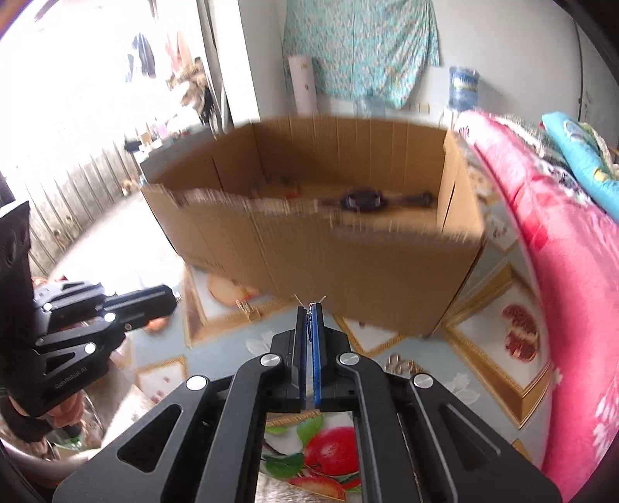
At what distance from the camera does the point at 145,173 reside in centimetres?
119.8

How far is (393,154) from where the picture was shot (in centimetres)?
28.4

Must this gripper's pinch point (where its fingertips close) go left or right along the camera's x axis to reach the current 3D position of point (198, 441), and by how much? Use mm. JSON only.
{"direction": "left", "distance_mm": 33}

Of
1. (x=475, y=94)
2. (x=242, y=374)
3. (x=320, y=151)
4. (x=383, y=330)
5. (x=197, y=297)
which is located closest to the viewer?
(x=242, y=374)

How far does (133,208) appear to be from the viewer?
1.561 metres

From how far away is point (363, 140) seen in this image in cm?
29.0

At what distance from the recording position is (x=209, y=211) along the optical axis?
16.9 cm

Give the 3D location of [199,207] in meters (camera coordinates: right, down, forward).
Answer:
(-0.084, -0.038, 0.171)

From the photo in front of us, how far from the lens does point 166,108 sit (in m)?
1.535

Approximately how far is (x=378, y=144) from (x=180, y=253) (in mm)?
293

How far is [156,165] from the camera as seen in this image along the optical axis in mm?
1229

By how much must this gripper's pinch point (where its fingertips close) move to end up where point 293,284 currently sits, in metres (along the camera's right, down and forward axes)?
(-0.012, -0.013, 0.064)

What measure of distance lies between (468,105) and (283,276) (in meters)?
2.025

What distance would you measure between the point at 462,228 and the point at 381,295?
0.074 metres

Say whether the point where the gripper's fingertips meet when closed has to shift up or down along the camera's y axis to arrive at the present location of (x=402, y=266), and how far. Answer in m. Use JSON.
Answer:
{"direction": "up", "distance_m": 0.030}

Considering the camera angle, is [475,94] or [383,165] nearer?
[383,165]

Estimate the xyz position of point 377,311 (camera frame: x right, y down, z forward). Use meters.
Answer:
(0.053, 0.042, 0.170)

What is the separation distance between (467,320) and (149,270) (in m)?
0.381

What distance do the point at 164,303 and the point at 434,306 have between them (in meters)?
0.181

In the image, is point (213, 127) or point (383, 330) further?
point (213, 127)

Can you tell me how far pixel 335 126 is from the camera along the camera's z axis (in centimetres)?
29.4

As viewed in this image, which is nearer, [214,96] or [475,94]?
[475,94]

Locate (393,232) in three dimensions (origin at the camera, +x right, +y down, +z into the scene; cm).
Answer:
(4.3, -1.2, 11.3)

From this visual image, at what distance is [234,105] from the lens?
5.243ft

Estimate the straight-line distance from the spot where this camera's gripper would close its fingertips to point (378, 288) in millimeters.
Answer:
53

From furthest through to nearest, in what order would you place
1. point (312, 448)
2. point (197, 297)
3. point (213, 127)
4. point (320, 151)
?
point (213, 127), point (320, 151), point (197, 297), point (312, 448)

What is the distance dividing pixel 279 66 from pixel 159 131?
1.168m
